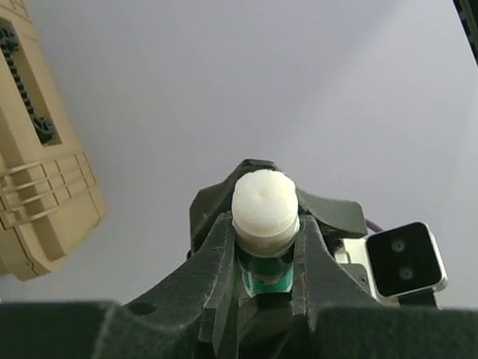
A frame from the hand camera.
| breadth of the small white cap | 1.7 centimetres. |
